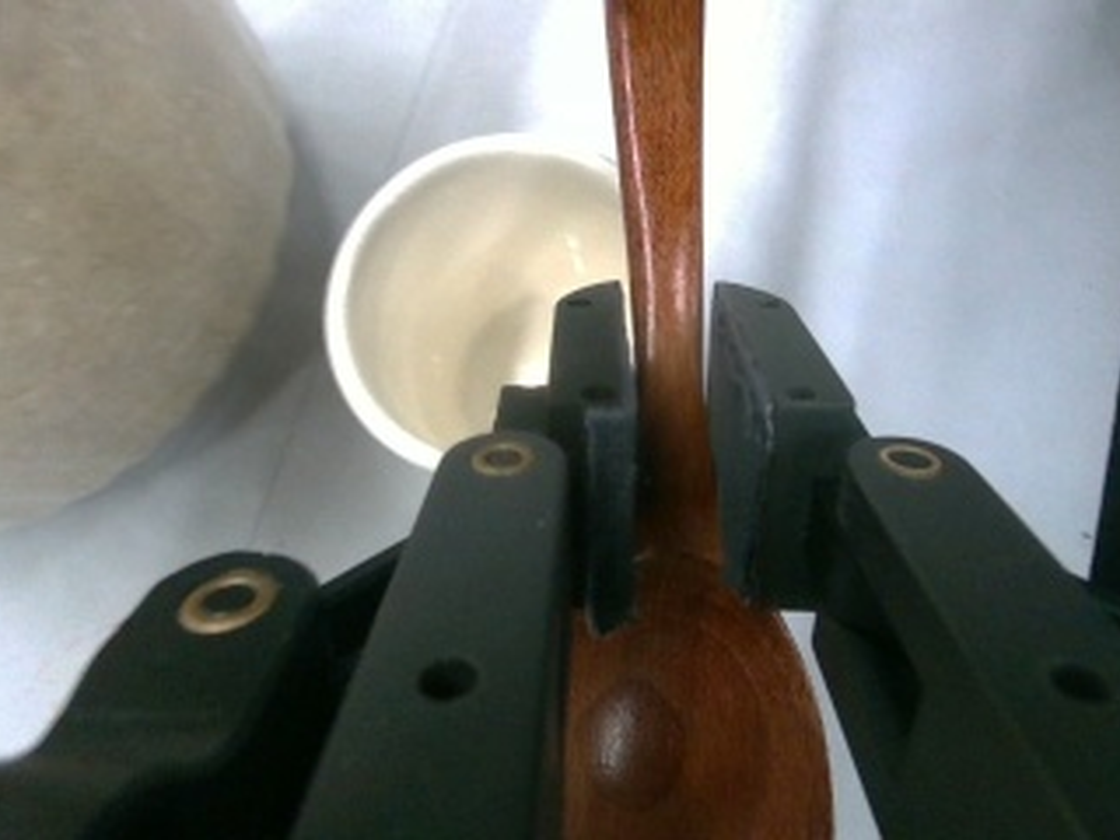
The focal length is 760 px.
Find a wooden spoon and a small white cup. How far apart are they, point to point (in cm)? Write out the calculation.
Wooden spoon: pixel (698, 761), depth ≈ 9.9 cm
Small white cup: pixel (484, 232), depth ≈ 15.3 cm
Difference in the image plane ≈ 9.0 cm
Depth difference = 15.3 - 9.9 = 5.4 cm
Distance = √(difference in the image plane² + depth difference²) = √(9.0² + 5.4²) = 10.5 cm
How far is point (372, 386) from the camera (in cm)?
13.0
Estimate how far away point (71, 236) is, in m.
0.128
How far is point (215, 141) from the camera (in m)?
0.157
